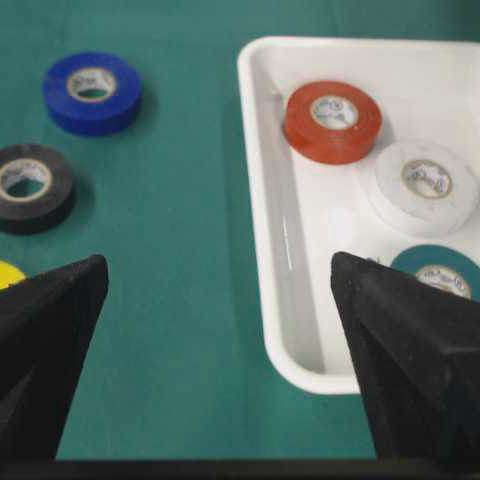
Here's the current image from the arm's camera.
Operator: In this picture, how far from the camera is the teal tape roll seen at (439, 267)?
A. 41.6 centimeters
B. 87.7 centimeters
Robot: A. 41.6 centimeters
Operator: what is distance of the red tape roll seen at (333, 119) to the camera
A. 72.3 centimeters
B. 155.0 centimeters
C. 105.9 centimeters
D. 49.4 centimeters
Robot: D. 49.4 centimeters
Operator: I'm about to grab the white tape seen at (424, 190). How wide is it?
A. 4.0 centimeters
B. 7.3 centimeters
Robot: B. 7.3 centimeters
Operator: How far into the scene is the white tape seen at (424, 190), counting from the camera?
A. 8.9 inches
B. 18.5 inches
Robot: B. 18.5 inches
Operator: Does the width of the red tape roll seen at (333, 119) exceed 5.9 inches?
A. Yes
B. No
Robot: B. No
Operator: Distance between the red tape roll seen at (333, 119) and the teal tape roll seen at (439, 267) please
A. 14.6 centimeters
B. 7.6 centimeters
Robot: A. 14.6 centimeters
